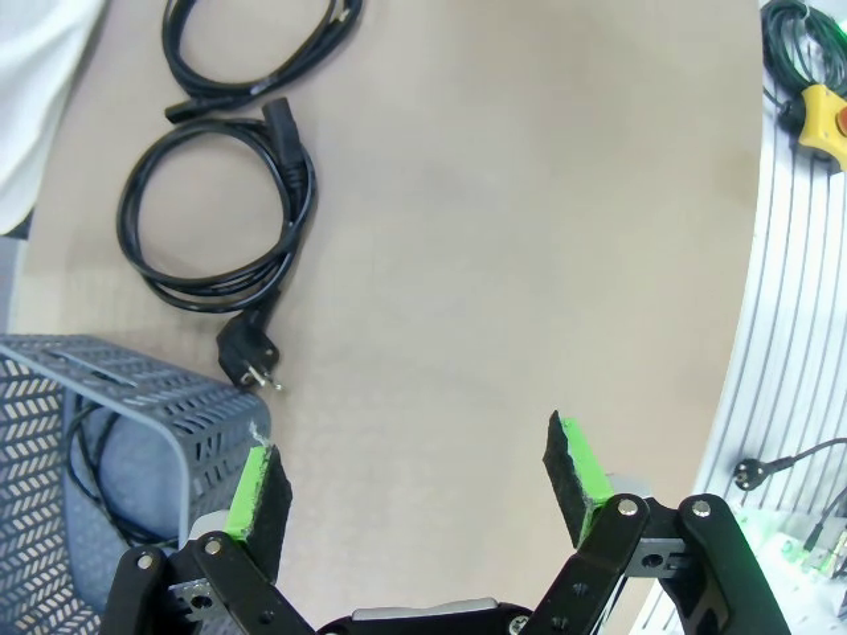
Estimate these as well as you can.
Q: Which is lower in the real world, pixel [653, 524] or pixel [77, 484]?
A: pixel [77, 484]
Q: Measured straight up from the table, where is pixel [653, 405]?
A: about 0.0 cm
